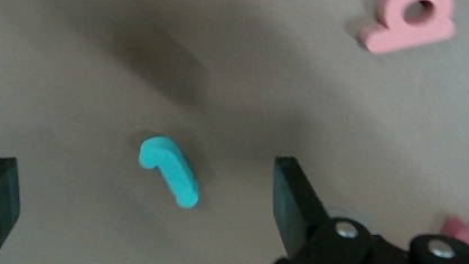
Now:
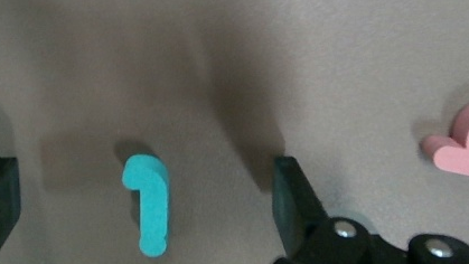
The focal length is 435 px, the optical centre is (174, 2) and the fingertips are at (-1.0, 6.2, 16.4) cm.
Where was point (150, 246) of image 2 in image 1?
[185, 200]
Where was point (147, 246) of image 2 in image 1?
[182, 200]
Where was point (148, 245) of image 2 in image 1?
[183, 199]
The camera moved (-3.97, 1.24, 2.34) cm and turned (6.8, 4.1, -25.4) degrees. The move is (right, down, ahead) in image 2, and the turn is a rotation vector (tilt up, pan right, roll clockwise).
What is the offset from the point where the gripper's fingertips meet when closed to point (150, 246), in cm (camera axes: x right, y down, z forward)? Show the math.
In image 1: (185, 200)
Lens distortion: small
With the camera's turn undone = (185, 200) rotated by (-6.8, -4.1, 25.4) degrees = (50, 244)
Shift in x = 50 − 150 = -100 px
Pixels from centre = 50 − 174 = -124 px
Depth = (focal length × move right − pixels from centre × move ahead) / shift = (435 × (-3.97) − (-124) × 2.34) / (-100) = (-1726.95 − (-290.16)) / (-100) = -1436.79 / (-100) = 14.4 cm
Right of the camera = (x − centre x) × depth / focal length = (150 − 174) × 14.4 / 435 = -0.8 cm
Down from the camera = (y − centre y) × depth / focal length = (246 − 2) × 14.4 / 435 = 8.1 cm
From the fingertips = (right, down, depth) − fingertips = (-0.8, 8.1, 14.4) − (-1.0, 6.2, 16.4) = (0.2, 1.9, -2.0) cm
Between the fingers? maybe
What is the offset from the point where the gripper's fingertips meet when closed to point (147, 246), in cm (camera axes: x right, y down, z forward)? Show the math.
In image 1: (182, 200)
Lens distortion: small
With the camera's turn undone = (182, 200) rotated by (-6.8, -4.1, 25.4) degrees = (48, 242)
Shift in x = 48 − 147 = -99 px
Pixels from centre = 48 − 174 = -126 px
Depth = (focal length × move right − pixels from centre × move ahead) / shift = (435 × (-3.97) − (-126) × 2.34) / (-99) = (-1726.95 − (-294.84)) / (-99) = -1432.11 / (-99) = 14.5 cm
Right of the camera = (x − centre x) × depth / focal length = (147 − 174) × 14.5 / 435 = -0.9 cm
Down from the camera = (y − centre y) × depth / focal length = (246 − 2) × 14.5 / 435 = 8.1 cm
From the fingertips = (right, down, depth) − fingertips = (-0.9, 8.1, 14.5) − (-1.0, 6.2, 16.4) = (0.1, 1.9, -1.9) cm
Between the fingers? no
